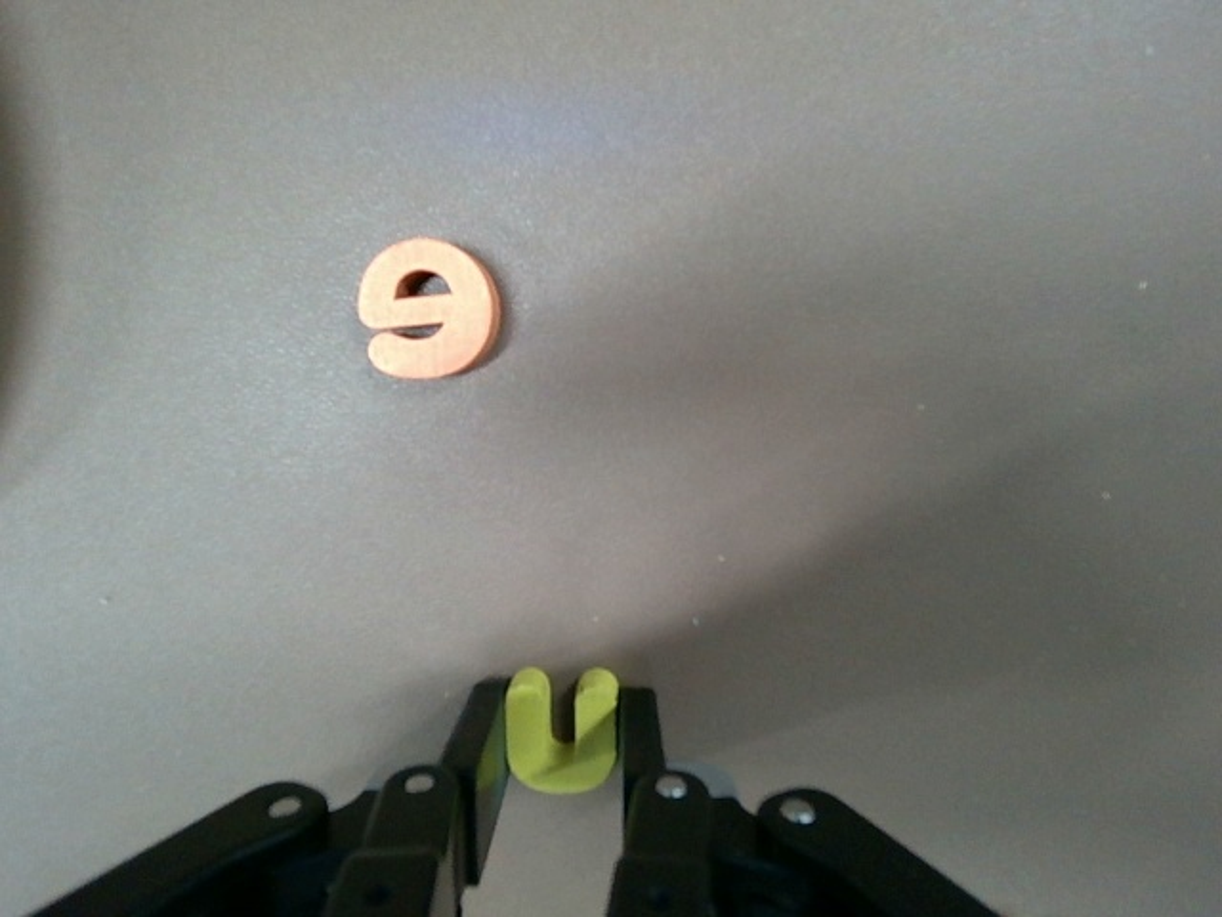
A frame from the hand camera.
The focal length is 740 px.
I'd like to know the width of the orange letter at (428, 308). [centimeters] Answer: It's about 2.7 centimeters across.
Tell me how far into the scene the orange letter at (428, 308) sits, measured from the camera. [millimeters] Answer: 137 millimeters or so.
